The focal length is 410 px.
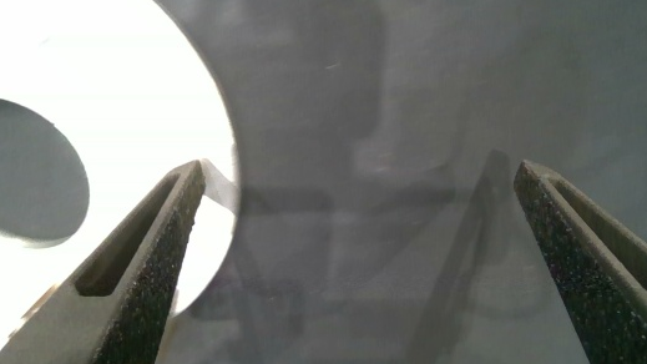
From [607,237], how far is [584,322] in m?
0.020

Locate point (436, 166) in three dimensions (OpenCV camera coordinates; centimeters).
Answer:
(4.0, -0.5, 14.3)

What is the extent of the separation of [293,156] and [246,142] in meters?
0.016

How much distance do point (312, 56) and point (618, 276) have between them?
9.8 centimetres

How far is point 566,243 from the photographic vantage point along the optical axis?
0.320 feet

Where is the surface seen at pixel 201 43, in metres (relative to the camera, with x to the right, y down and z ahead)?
(-0.037, -0.042, 0.124)

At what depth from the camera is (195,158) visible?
0.129 meters

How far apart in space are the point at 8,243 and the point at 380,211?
0.127m

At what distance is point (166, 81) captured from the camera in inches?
4.76

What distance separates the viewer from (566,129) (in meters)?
0.143

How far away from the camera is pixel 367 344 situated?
0.166 metres

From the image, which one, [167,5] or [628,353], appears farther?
[167,5]

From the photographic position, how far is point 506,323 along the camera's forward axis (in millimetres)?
168

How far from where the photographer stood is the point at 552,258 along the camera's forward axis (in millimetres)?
105

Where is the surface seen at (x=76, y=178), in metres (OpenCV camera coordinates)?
(-0.078, -0.001, 0.127)

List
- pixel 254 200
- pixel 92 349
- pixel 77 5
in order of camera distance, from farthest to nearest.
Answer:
pixel 254 200, pixel 77 5, pixel 92 349

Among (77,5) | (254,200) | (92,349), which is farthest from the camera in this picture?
(254,200)

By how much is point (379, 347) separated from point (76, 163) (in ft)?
0.433

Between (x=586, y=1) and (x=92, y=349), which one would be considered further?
(x=586, y=1)

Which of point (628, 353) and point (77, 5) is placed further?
point (77, 5)

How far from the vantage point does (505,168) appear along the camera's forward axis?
146 mm

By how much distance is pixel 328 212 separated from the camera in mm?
146

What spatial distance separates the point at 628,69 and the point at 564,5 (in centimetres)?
3.3
